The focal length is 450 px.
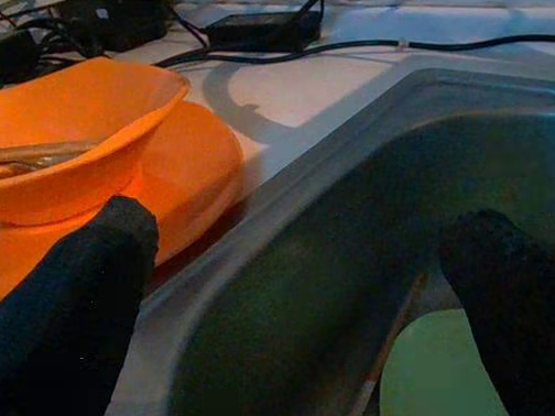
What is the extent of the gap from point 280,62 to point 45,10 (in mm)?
392

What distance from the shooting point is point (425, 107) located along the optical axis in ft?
1.102

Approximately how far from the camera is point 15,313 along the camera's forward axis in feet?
0.205

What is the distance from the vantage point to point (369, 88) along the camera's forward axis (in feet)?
1.236

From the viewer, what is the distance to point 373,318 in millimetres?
347

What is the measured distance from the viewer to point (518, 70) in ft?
1.170

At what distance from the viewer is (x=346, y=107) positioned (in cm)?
35.6

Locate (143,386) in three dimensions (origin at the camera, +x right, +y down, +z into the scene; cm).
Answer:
(-5.2, 7.0, 17.4)

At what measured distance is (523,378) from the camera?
0.247ft

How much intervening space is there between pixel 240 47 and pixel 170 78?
0.758 ft

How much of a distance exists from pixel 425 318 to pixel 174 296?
0.759 feet

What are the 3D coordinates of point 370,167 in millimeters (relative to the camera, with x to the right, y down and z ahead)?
(64, -28, 302)

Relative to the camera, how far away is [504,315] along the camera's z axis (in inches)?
3.13

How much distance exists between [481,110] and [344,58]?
0.166 m

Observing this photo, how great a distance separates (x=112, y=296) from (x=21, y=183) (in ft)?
0.487

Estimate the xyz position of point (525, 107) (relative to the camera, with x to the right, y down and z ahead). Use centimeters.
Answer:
(18.0, -7.3, 31.5)

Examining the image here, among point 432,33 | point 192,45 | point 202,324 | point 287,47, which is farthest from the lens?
point 192,45

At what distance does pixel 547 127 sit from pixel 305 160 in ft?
0.573

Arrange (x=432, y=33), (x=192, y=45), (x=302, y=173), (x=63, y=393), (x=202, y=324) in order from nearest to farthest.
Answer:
1. (x=63, y=393)
2. (x=202, y=324)
3. (x=302, y=173)
4. (x=432, y=33)
5. (x=192, y=45)

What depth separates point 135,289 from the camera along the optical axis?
86mm

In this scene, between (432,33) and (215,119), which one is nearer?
(215,119)

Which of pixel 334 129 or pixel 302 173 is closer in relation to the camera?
pixel 302 173
